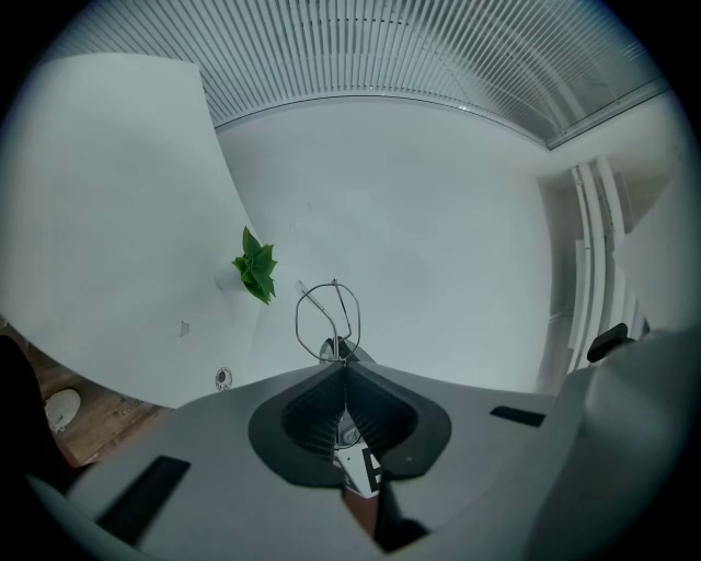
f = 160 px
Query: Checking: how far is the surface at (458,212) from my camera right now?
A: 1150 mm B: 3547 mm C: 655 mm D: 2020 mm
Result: C: 655 mm
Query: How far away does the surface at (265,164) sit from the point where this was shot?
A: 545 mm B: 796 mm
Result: A: 545 mm
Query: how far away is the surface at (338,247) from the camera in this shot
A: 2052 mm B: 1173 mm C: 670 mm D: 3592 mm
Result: C: 670 mm
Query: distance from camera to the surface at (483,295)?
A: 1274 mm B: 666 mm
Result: B: 666 mm
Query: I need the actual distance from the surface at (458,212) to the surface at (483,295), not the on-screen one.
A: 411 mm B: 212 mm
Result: A: 411 mm
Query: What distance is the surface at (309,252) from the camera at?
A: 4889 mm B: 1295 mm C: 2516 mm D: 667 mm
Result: D: 667 mm
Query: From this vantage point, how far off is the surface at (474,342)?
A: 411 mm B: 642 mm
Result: B: 642 mm
